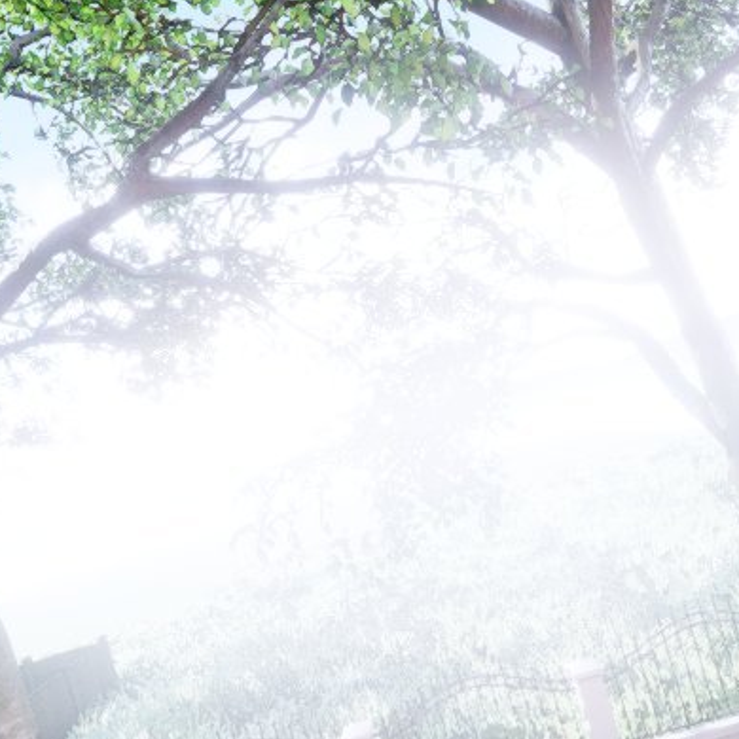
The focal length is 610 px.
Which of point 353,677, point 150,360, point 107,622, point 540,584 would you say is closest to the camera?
point 150,360

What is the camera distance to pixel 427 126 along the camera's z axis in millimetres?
5414

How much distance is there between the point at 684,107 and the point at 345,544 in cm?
554

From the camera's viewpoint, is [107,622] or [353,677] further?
[107,622]

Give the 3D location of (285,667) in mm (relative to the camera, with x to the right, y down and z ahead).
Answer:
(-2527, 9037, 17420)

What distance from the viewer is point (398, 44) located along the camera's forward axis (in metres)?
5.06

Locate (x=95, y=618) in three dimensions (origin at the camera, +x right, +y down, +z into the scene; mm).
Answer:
(-18247, 16766, 39220)

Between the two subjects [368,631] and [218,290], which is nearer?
[218,290]

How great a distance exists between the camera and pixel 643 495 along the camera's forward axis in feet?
86.5

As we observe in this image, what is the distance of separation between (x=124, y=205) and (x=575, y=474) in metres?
35.9

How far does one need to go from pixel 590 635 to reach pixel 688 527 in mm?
9038

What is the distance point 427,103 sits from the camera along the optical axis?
5.37 m

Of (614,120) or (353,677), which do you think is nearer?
(614,120)

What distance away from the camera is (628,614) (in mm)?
15492

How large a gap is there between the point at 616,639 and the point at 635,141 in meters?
11.4

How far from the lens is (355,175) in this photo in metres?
5.52

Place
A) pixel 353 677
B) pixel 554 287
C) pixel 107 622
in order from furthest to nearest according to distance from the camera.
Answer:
pixel 107 622 > pixel 353 677 > pixel 554 287

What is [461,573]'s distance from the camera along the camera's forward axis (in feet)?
73.6

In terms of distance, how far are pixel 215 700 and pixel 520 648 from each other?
825cm

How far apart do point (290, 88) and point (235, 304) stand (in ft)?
14.0

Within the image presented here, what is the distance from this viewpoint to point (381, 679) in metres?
14.9

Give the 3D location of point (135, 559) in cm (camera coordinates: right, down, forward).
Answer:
(-2922, 2412, 7427)

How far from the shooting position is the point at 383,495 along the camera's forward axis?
298 inches
